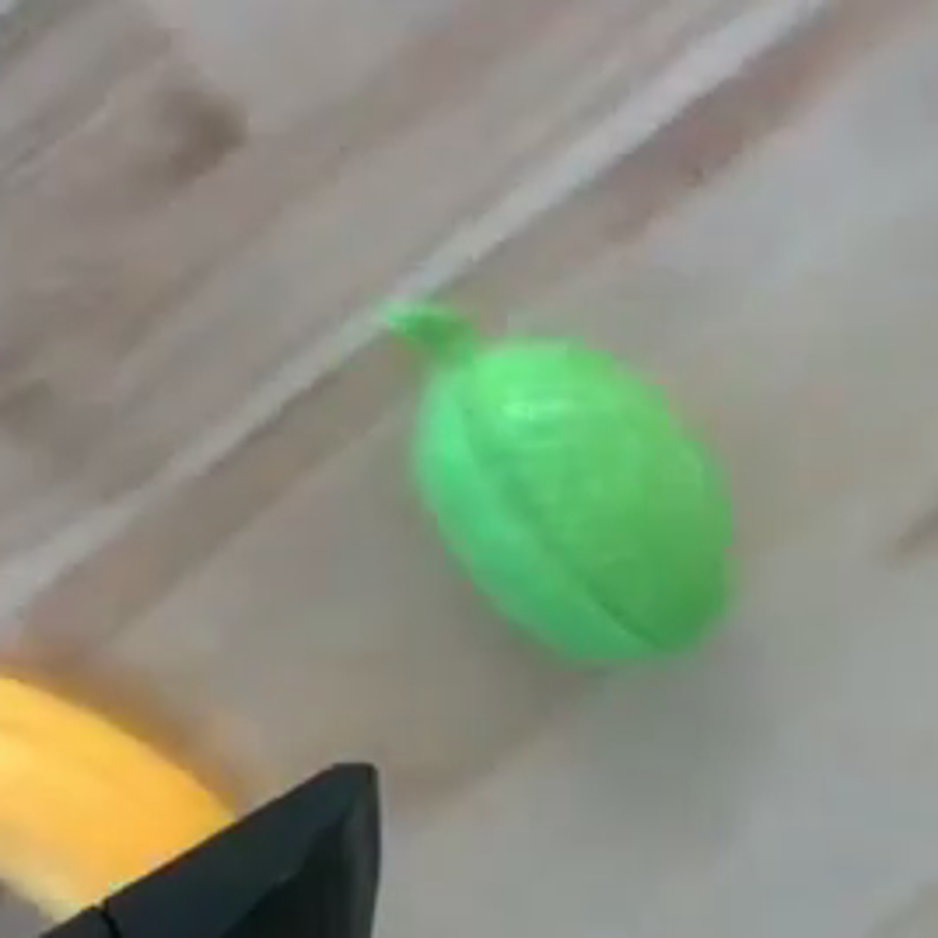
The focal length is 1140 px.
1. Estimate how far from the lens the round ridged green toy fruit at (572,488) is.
20.8cm
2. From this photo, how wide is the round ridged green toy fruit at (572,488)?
5.2cm
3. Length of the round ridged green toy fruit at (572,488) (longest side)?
8.6cm
